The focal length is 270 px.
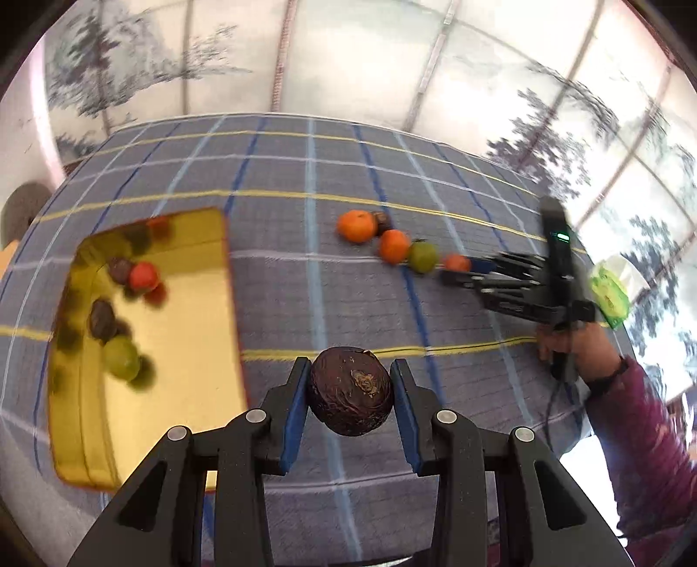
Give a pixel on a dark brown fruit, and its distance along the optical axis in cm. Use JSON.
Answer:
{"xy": [351, 393], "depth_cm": 9.7}

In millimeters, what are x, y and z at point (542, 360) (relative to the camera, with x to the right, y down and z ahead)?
(250, 85, 274)

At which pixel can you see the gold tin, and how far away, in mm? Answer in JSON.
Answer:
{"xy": [196, 349], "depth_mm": 200}

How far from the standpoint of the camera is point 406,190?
1.339ft

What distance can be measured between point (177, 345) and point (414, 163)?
50.6 cm

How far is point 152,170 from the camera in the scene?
320 mm

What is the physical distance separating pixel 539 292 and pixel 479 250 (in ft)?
0.549

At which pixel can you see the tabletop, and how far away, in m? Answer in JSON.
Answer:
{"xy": [305, 284], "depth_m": 0.262}

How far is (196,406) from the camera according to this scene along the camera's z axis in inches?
6.86

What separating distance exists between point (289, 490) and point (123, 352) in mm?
167

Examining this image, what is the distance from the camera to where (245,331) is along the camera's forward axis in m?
0.221

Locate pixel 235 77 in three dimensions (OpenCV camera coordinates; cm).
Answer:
(-42.3, -80.3, 67.8)

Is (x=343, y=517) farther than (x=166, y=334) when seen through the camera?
No

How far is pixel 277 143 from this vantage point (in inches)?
16.52

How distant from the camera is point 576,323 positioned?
0.645ft

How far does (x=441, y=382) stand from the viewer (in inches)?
9.15

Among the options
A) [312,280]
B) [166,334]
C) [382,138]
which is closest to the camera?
[166,334]

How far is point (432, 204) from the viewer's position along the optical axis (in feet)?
1.321

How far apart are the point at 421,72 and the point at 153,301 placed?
3.298 ft

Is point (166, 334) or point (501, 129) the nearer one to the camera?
point (166, 334)
